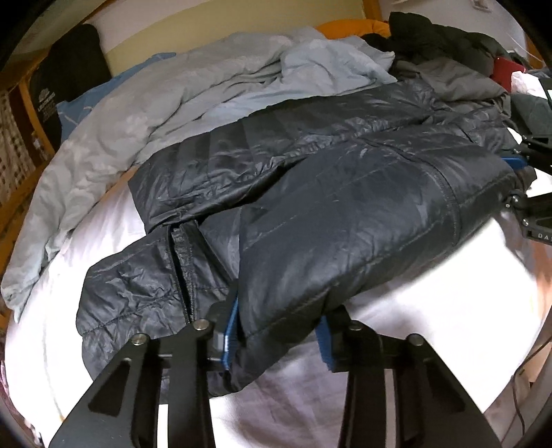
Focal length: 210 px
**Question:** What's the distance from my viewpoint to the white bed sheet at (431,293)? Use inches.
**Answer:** 4.5 inches

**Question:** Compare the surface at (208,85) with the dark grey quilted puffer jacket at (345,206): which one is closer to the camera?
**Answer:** the dark grey quilted puffer jacket at (345,206)

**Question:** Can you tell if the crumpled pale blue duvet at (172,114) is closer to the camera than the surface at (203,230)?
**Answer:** no

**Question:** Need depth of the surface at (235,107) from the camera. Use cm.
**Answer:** 45.7 centimetres

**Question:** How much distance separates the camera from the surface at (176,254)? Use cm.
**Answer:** 15.6 centimetres

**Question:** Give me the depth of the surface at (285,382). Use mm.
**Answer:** 104 millimetres

